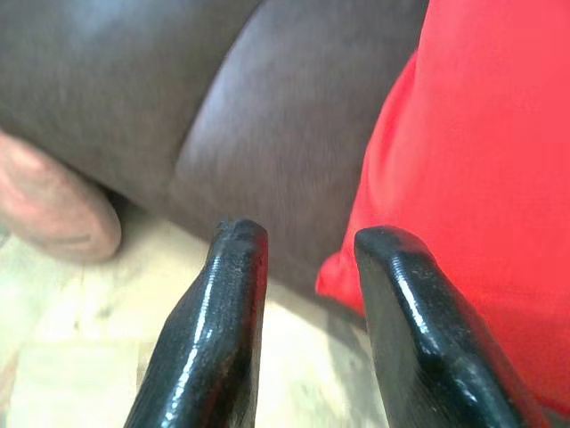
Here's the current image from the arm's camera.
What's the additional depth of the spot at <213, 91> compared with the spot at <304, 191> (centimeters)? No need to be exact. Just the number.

6

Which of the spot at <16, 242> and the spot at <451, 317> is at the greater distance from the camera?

spot at <16, 242>

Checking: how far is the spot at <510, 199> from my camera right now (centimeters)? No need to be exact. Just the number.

17

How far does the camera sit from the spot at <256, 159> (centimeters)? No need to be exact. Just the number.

35

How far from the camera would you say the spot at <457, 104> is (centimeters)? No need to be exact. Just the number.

20

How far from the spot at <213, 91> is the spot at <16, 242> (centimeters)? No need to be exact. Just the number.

86

